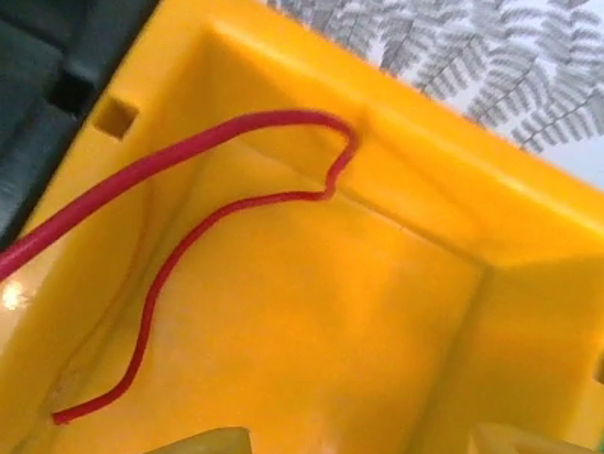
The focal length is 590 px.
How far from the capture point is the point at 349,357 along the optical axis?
0.187 metres

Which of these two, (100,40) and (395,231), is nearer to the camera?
(100,40)

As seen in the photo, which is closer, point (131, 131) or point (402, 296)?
point (131, 131)

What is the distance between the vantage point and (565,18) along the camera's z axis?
0.212 meters

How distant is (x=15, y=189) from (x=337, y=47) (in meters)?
0.067

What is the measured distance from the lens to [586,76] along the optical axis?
21.1 centimetres

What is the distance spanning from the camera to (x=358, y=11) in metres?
0.204

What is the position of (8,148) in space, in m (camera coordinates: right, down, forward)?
(-0.054, -0.014, 0.113)

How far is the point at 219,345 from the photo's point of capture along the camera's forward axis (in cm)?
18.4

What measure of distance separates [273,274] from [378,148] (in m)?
0.065

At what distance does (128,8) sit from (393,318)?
0.120 metres

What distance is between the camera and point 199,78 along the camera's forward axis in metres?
0.126

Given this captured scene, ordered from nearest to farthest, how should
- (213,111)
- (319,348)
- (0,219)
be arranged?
(0,219), (213,111), (319,348)

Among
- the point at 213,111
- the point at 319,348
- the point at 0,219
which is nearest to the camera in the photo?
the point at 0,219

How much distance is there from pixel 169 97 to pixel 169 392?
99 millimetres

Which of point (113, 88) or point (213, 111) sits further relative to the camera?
point (213, 111)

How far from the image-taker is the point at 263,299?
0.613 feet

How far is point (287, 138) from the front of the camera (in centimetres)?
17.1

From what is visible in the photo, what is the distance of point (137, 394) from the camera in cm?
18.0

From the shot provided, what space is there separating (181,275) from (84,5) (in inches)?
3.16

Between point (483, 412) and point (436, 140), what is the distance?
7.7cm

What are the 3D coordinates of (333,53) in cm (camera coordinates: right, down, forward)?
(0.6, -3.5, 12.0)

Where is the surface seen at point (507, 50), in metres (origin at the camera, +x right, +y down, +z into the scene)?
(0.074, -0.064, 0.209)
